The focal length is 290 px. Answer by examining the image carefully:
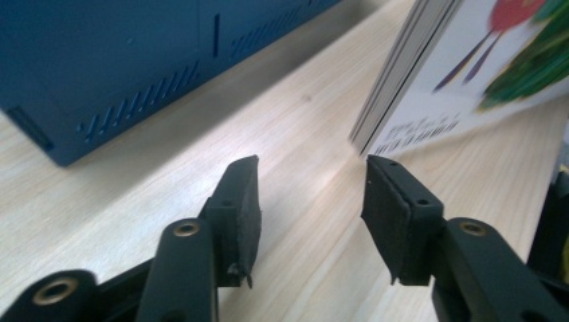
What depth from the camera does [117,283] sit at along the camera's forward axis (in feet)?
0.199

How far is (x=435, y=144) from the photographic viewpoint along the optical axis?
0.184 metres

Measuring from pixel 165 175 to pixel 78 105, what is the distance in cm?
4.4

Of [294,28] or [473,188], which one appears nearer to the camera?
[473,188]

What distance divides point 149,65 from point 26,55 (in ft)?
0.140

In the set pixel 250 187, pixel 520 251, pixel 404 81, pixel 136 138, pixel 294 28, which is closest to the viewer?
pixel 250 187

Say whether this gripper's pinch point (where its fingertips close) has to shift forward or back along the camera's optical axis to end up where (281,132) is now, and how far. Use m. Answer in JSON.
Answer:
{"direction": "forward", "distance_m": 0.045}

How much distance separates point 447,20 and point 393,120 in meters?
0.046

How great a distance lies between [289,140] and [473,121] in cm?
12.2

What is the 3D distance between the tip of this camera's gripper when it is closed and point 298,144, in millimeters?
48

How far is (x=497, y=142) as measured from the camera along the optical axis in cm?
19.9

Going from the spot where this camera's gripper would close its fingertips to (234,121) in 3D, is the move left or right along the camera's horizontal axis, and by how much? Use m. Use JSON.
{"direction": "left", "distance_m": 0.036}

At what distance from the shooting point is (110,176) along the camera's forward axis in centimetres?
12.8

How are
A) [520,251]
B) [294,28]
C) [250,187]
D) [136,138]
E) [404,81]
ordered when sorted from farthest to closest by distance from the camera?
[294,28], [520,251], [136,138], [404,81], [250,187]

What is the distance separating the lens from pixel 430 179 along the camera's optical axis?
6.67 inches

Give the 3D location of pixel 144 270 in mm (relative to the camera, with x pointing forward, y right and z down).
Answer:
(65, -31, 24)

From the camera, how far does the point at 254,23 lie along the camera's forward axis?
6.19 inches

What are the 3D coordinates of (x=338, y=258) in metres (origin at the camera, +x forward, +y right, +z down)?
(0.134, 0.025, 0.045)

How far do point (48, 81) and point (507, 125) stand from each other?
266 millimetres

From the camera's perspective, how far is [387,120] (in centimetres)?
12.5

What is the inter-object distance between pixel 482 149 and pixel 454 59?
11.2cm

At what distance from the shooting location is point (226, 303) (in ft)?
0.376

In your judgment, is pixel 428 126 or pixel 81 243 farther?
pixel 428 126

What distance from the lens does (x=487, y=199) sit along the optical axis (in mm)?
173

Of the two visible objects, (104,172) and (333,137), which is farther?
(333,137)

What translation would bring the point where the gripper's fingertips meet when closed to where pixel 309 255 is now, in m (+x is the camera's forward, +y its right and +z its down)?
(0.018, 0.002, 0.035)

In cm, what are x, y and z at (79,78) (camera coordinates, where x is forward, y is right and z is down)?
(9.9, -7.0, -2.8)
